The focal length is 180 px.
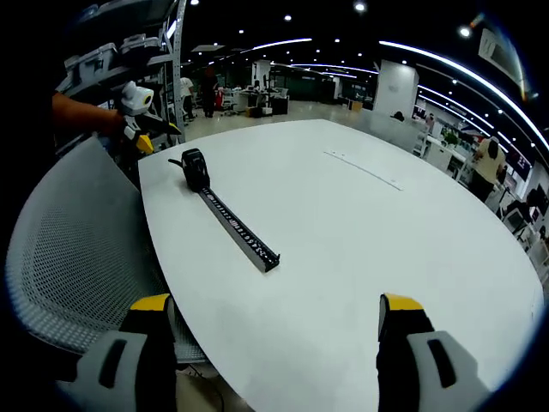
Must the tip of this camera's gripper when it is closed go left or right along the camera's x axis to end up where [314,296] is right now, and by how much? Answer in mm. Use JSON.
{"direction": "right", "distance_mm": 44}

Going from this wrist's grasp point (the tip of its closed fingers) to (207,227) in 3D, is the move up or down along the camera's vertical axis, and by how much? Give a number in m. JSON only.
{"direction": "up", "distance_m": 0.036}

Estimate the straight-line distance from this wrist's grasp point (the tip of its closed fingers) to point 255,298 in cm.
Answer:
10.2

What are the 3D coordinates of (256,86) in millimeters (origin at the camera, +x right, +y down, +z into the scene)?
(-651, -3974, 4696)

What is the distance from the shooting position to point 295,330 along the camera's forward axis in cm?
18.0

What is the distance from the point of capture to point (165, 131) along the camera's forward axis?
369mm

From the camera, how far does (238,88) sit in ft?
15.339

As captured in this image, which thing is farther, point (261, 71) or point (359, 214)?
point (261, 71)

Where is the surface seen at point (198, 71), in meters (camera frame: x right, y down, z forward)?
(-2.830, -5.043, 4.580)

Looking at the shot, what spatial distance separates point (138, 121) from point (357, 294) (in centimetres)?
57.2

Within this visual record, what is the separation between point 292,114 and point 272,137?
461.5cm

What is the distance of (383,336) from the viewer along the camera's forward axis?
6.9cm

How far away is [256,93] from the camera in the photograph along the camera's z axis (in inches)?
174.36

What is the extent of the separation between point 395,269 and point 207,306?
0.291m

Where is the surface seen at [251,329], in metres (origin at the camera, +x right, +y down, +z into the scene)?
(-0.030, 0.136, 0.179)

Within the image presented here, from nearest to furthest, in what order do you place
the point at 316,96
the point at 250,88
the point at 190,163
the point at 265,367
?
the point at 265,367 → the point at 190,163 → the point at 250,88 → the point at 316,96

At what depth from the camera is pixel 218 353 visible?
0.150m

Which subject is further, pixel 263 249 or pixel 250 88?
pixel 250 88

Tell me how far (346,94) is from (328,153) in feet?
22.272

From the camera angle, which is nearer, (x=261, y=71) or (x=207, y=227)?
(x=207, y=227)

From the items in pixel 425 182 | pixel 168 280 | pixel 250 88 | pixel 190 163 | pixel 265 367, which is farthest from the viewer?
pixel 250 88

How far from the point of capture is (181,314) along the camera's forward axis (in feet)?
0.593

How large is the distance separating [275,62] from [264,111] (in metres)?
2.602

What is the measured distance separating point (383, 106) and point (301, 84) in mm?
3000

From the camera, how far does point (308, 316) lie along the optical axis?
0.195m

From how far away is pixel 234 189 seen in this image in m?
0.394

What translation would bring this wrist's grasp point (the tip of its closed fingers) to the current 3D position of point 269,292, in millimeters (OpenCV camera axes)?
(-14, 41, 93)
